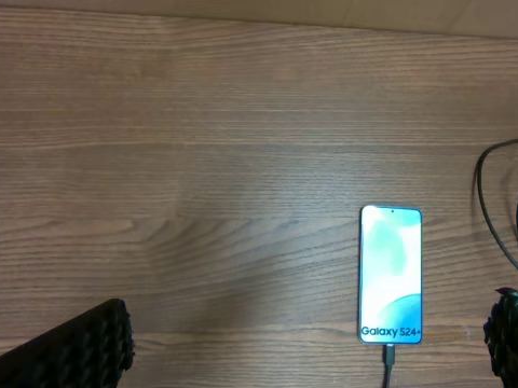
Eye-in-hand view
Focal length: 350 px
For alignment with the phone located at (x=391, y=295), the direction of travel is right.
